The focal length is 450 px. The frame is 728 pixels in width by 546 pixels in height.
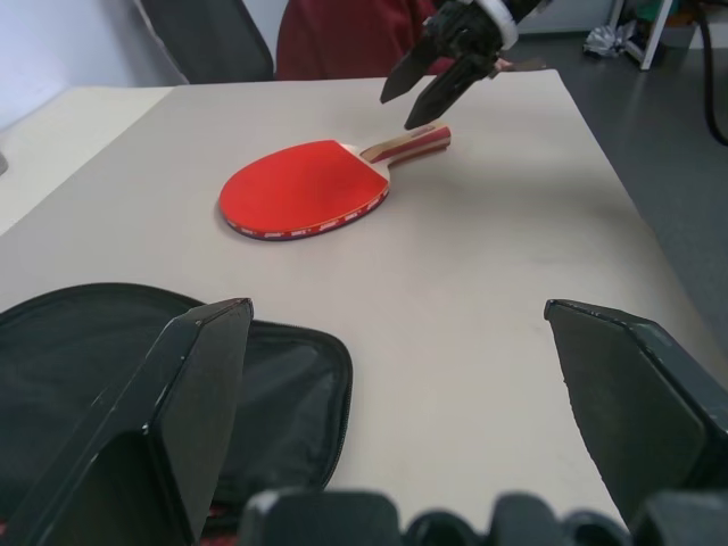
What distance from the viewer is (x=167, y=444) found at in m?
0.06

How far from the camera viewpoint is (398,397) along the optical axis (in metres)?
0.26

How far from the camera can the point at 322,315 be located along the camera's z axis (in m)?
0.32

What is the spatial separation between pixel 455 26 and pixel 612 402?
327 mm

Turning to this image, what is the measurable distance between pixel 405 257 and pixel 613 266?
0.513 ft

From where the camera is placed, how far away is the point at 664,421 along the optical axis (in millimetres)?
64

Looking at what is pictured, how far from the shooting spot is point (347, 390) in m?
0.25

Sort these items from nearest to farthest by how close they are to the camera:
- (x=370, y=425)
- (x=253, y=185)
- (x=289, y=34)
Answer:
(x=370, y=425), (x=253, y=185), (x=289, y=34)

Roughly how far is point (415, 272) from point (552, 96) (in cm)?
36.5

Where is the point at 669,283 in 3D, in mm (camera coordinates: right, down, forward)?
(219, 3, 313)

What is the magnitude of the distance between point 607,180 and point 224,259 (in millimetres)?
356

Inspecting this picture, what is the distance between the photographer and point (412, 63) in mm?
391

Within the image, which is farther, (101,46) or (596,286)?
(101,46)

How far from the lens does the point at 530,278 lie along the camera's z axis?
1.073ft

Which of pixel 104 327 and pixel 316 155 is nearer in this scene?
pixel 104 327

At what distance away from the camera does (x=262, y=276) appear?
35.8 centimetres

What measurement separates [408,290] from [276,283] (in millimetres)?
103

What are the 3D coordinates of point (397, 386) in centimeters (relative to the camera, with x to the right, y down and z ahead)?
(2.2, 6.4, 26.8)

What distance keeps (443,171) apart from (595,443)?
1.299 feet

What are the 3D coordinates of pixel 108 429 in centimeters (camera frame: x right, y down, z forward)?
(-3.3, 1.9, 5.7)

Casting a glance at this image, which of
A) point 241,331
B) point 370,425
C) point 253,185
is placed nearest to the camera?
point 241,331

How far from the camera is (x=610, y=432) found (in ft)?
0.26
